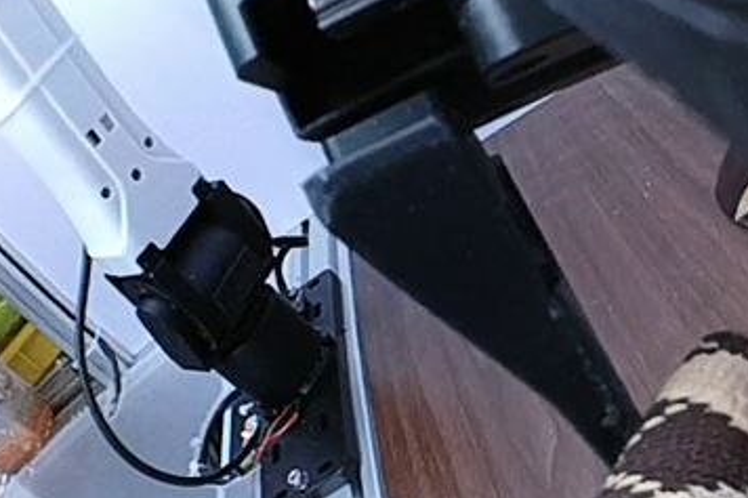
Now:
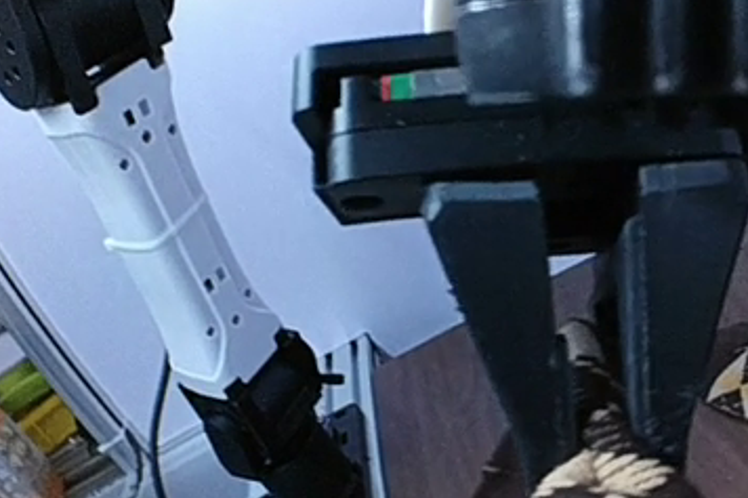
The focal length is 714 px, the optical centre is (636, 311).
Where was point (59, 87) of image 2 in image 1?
moved
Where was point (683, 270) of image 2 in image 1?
moved
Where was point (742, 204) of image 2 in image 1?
moved
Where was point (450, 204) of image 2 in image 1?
moved
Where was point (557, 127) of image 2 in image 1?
moved
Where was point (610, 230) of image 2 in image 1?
moved
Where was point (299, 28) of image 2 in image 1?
out of view
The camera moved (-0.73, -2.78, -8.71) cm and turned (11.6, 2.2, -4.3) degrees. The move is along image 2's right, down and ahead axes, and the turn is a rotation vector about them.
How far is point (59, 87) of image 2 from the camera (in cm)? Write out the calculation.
Same point in image 1: it moved, so can't triangulate
Depth by eye ~ 24.7 cm
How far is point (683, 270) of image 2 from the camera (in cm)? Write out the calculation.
Same point in image 1: it moved, so can't triangulate
Depth by eye ~ 11.8 cm
